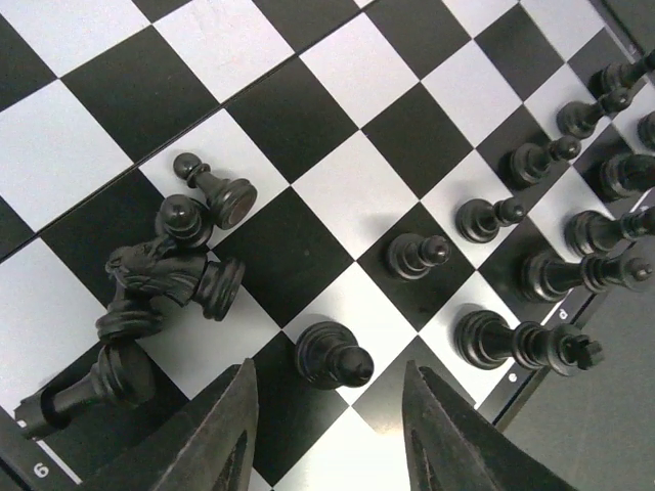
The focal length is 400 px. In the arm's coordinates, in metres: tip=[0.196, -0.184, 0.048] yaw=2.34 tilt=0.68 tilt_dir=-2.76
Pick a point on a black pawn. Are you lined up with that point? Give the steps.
Black pawn: pixel (331, 360)
Spot straight below the gripper: (318, 379)
Offset right in the image ≈ 0.001 m
Offset up in the image ≈ 0.006 m
Image right, in the arm's axes = (cos(yaw), sin(yaw)) = (cos(2.34), sin(2.34)) = (-0.696, 0.718)
Image up, in the arm's axes = (-sin(yaw), cos(yaw)) = (-0.718, -0.696)
Move = offset right × image right + offset up × image up = 0.001 × (-0.696, 0.718) + 0.006 × (-0.718, -0.696) = (-0.005, -0.003) m
Target = tip + move = (0.196, -0.184) + (-0.005, -0.003) = (0.191, -0.187) m
Length of the move = √((-0.005)² + (-0.003)²) = 0.006 m
Lined up (within 0.02 m)? 0.006 < 0.02, so yes
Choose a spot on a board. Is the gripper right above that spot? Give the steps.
Board: pixel (369, 117)
Spot straight below the gripper: (318, 379)
Offset right in the image ≈ 0.020 m
Offset up in the image ≈ 0.084 m
Image right, in the arm's axes = (cos(yaw), sin(yaw)) = (cos(2.34), sin(2.34)) = (-0.696, 0.718)
Image up, in the arm's axes = (-sin(yaw), cos(yaw)) = (-0.718, -0.696)
Move = offset right × image right + offset up × image up = 0.020 × (-0.696, 0.718) + 0.084 × (-0.718, -0.696) = (-0.074, -0.044) m
Target = tip + move = (0.196, -0.184) + (-0.074, -0.044) = (0.122, -0.228) m
Length of the move = √((-0.074)² + (-0.044)²) = 0.086 m
Lined up (within 0.02 m)? 0.086 ≥ 0.02, so no
